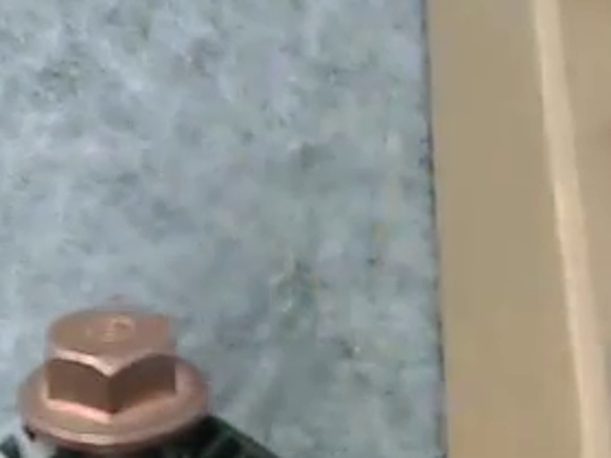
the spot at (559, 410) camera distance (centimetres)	16
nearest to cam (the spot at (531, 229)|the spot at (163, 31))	spot at (531, 229)
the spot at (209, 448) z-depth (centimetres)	12
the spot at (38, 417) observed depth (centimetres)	11
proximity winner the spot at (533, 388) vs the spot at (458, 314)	spot at (533, 388)
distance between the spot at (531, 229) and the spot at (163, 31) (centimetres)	9
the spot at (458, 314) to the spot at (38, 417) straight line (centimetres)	10
